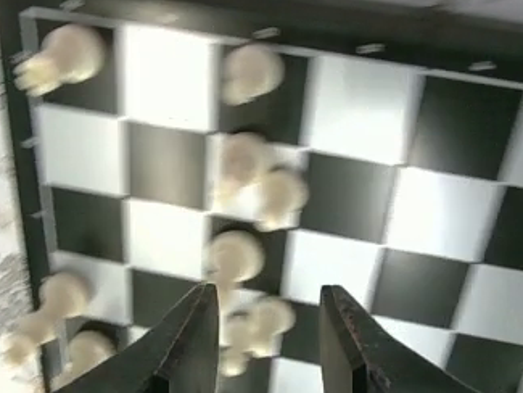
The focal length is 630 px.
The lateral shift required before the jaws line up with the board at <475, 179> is sixty-eight millimetres right.
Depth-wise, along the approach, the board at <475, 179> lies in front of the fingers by fifty-nine millimetres.
